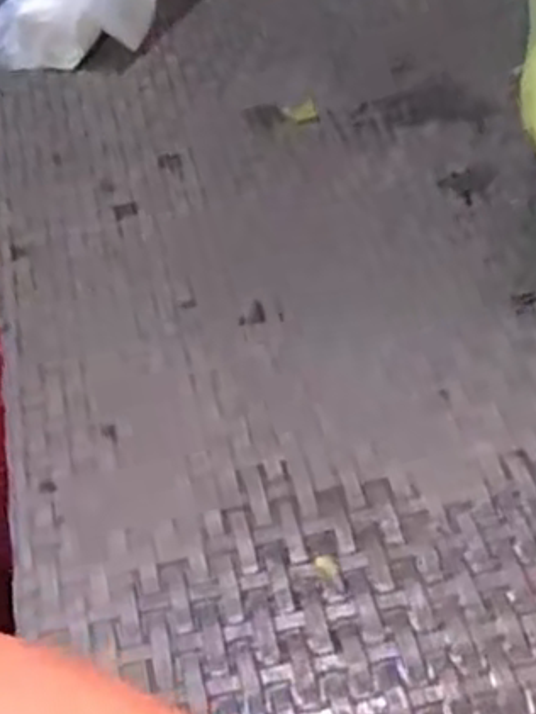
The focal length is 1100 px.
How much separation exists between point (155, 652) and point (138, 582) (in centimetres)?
3.0

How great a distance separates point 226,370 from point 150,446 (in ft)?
0.17

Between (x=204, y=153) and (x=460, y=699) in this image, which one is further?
(x=204, y=153)

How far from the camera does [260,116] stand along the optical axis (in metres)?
0.64

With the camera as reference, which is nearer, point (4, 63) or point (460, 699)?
point (460, 699)

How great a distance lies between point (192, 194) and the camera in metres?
0.60

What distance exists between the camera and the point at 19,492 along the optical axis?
0.46 meters

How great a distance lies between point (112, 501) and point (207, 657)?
0.273 ft

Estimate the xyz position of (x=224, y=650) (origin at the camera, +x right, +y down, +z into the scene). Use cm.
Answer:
(-1.7, 10.8, 41.8)

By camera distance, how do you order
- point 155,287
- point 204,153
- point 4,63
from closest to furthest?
point 155,287 < point 204,153 < point 4,63

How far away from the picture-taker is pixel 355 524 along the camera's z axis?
45.4 centimetres

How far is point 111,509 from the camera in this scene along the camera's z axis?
46.3 centimetres

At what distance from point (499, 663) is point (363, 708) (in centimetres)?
5.3

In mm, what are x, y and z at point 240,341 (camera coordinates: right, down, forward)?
(-14, -8, 524)

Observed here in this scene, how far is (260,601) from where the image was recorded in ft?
1.41

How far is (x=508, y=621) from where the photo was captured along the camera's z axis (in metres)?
0.43

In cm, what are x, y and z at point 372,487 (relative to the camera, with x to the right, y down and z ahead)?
(4.3, 5.3, 46.4)

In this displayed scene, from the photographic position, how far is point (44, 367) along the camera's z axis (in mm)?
518

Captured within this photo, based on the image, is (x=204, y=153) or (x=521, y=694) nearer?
(x=521, y=694)

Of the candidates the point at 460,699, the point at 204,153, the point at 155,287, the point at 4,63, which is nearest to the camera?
the point at 460,699

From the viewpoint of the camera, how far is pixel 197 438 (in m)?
0.48

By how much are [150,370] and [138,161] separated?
0.17 metres

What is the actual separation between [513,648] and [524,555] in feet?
0.13
